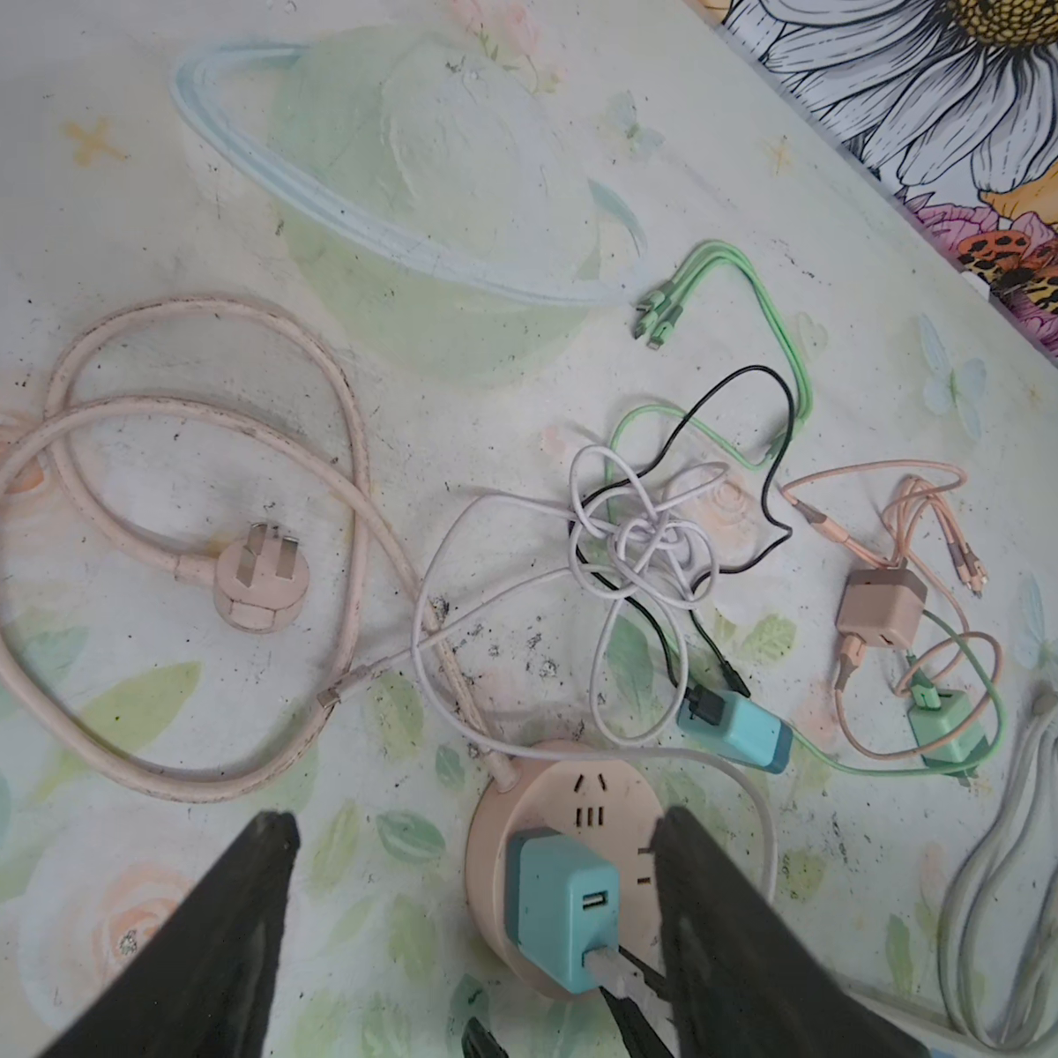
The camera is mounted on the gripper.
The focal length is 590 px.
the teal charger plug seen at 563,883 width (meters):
0.046
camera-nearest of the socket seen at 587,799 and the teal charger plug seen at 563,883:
teal charger plug
